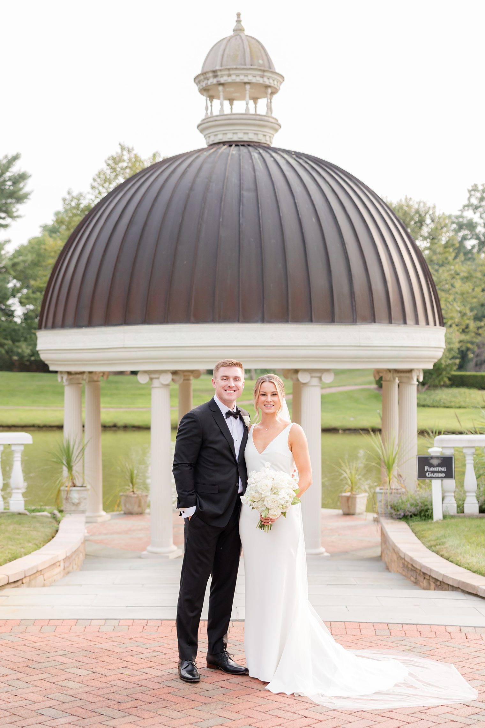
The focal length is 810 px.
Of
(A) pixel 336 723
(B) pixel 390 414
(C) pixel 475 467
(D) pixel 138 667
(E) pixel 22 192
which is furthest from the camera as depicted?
(E) pixel 22 192

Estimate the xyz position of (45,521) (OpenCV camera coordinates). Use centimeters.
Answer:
(-292, 233, 1201)

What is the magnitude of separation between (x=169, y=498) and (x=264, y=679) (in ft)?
25.1

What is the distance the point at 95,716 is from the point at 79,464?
10.2 meters

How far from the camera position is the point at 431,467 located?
1125cm

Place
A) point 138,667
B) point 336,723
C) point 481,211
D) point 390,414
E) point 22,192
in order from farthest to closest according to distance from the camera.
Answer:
point 481,211 > point 22,192 > point 390,414 > point 138,667 > point 336,723

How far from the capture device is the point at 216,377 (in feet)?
19.4

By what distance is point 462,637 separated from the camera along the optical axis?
6496mm

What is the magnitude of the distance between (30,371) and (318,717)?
5850 cm

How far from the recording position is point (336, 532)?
15.4 m

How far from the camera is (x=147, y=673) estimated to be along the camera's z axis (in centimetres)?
562

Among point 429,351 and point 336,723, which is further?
point 429,351

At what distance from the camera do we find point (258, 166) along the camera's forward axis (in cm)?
1384

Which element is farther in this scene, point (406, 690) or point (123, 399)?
point (123, 399)

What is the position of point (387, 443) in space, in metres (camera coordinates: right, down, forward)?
(2.52, 1.38, 14.02)

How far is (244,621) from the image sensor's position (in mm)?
6500

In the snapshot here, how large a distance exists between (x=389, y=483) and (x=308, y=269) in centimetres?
366

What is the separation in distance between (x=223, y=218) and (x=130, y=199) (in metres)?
2.02

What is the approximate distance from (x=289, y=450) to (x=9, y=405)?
4568 centimetres

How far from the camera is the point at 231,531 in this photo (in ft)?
19.2

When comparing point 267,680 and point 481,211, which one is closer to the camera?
point 267,680

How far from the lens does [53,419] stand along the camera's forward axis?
4291 centimetres

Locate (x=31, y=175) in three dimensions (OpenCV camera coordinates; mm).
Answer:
(-12812, -11439, 49062)
